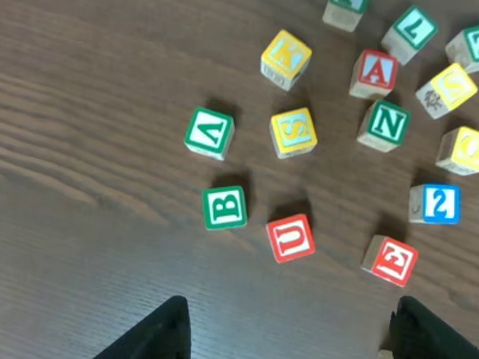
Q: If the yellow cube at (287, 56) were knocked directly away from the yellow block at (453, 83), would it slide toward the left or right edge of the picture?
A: Left
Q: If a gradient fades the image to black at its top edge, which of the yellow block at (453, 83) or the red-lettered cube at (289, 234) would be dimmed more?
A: The yellow block
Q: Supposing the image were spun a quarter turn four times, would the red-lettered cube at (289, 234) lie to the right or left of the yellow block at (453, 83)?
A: Left
